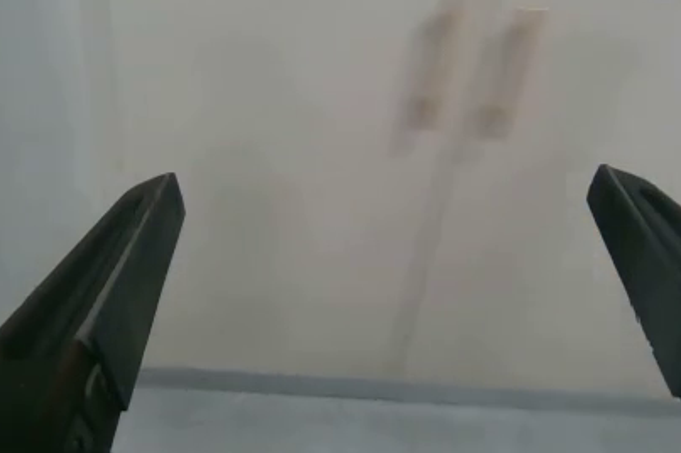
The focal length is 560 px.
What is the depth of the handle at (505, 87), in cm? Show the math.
Physical span ≈ 14.0 cm
Edge pixels: (490, 138), (529, 8)
Span in pixels = √((529 - 490)² + (138 - 8)²) = 136 px
Depth = focal length · physical span / span in pixels = 560 · 14.0 / 136 = 57.6 cm
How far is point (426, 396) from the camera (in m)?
0.92
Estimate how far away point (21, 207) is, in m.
0.51
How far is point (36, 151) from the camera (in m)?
0.52
